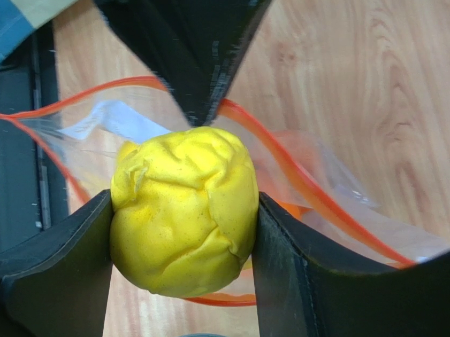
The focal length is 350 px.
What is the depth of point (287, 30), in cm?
38.3
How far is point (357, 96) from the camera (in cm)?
35.6
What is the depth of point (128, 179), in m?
0.122
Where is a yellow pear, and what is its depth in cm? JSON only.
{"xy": [185, 210], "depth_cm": 11.3}
